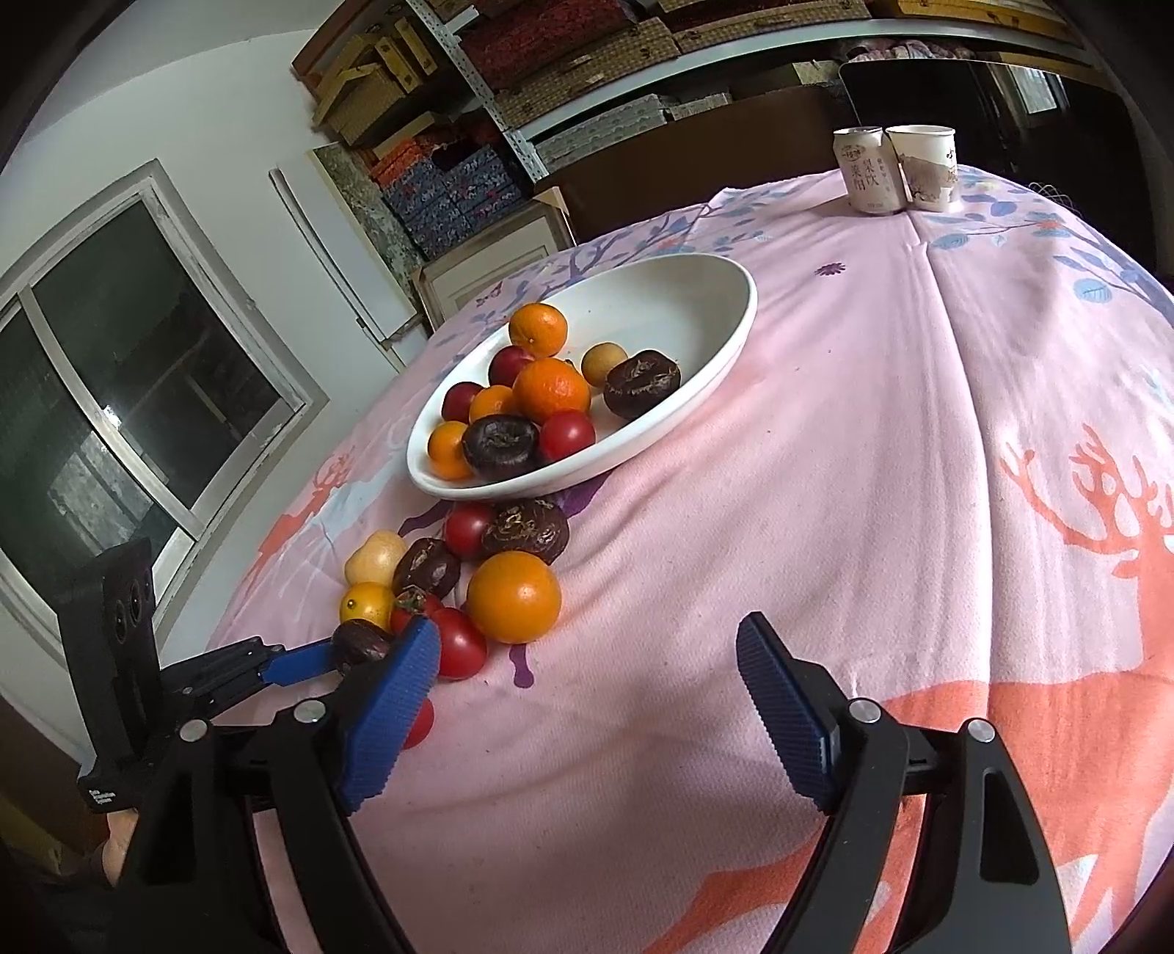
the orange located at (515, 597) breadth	3.7 cm
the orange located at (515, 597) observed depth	16.2 cm
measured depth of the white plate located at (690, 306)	29.7 cm
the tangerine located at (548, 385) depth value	23.7 cm
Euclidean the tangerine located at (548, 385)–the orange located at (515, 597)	12.2 cm
